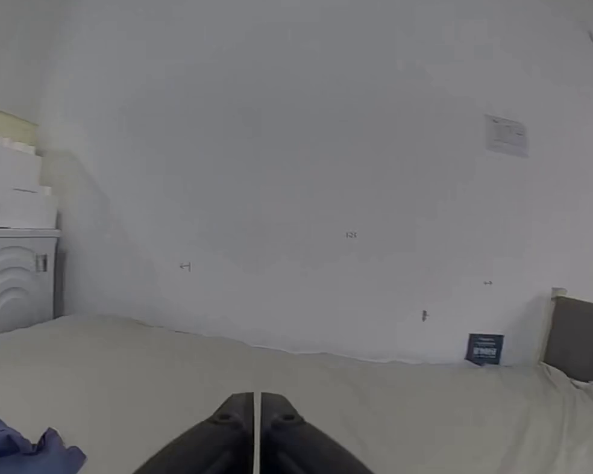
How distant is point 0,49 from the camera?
137.6 cm

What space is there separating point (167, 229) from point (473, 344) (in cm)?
138.2

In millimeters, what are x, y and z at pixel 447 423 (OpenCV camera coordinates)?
(379, 446, 705)

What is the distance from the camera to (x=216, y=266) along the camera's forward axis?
4.398 ft

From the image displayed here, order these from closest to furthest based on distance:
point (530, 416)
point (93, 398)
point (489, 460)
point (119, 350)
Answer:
point (489, 460) < point (93, 398) < point (530, 416) < point (119, 350)

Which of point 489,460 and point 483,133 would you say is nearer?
point 489,460

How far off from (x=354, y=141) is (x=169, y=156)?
2.556ft

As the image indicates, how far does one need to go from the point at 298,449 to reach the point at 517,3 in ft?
7.110

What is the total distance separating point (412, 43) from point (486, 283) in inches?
42.70

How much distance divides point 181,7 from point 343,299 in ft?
5.181

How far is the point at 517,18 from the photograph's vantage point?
1315mm

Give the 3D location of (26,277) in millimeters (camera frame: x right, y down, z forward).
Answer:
(-1055, 152, 1058)

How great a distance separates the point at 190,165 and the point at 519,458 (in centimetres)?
145.8

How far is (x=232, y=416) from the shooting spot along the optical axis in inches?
3.37

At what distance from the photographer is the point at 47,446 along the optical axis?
1.281ft

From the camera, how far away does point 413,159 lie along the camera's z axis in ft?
4.356

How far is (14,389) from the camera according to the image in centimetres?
53.1

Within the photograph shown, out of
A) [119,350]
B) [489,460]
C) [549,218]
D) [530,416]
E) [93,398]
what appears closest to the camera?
[489,460]

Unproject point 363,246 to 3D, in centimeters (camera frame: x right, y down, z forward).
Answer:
(26.3, 3.6, 132.1)

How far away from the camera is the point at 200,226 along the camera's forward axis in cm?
135.3

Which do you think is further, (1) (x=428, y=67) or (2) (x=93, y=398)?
(1) (x=428, y=67)

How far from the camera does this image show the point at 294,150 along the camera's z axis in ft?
4.424
